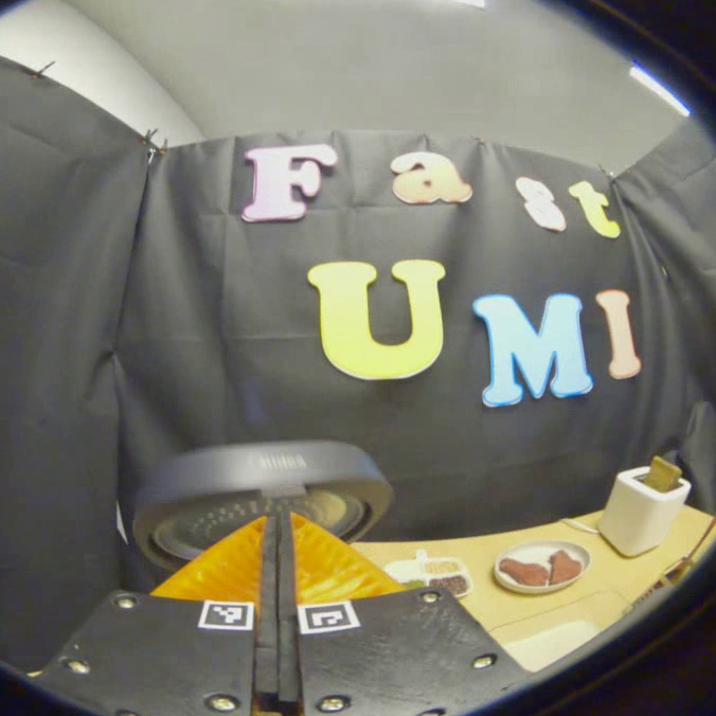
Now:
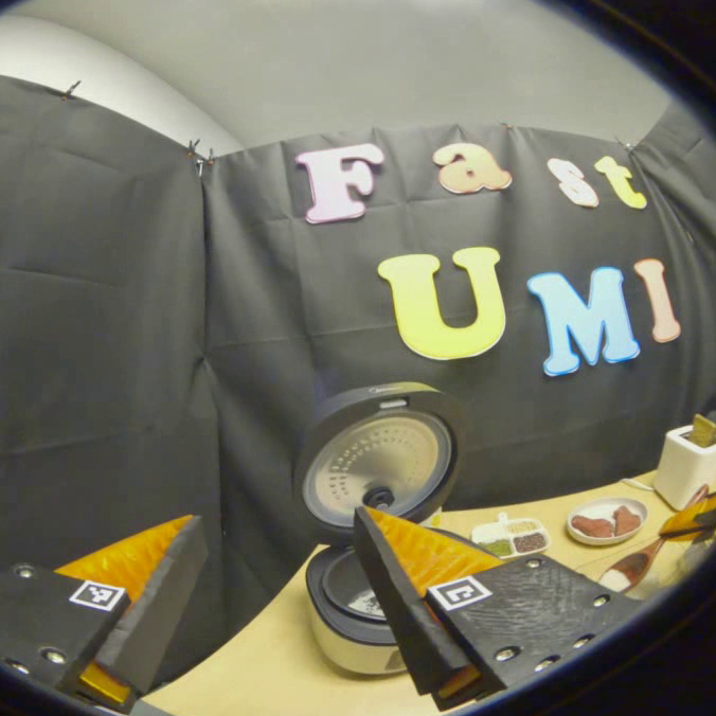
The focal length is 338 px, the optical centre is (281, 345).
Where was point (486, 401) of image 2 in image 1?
[411, 428]
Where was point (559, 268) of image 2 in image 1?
[511, 291]
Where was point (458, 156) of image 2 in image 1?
[417, 164]
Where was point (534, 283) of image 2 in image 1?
[480, 304]
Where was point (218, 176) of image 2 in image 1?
[165, 166]
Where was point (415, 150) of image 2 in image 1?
[373, 156]
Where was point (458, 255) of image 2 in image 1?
[398, 267]
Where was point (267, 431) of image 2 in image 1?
[168, 438]
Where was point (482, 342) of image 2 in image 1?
[413, 363]
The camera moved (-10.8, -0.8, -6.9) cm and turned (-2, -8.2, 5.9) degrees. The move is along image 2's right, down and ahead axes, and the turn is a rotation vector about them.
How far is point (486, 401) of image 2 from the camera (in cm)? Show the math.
Same point in image 1: (411, 428)
Lens distortion: too large to triangulate
Depth by eye ≈ 77.5 cm
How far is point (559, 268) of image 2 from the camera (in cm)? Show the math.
Same point in image 1: (511, 291)
Lens distortion: too large to triangulate
Depth by eye ≈ 72.9 cm
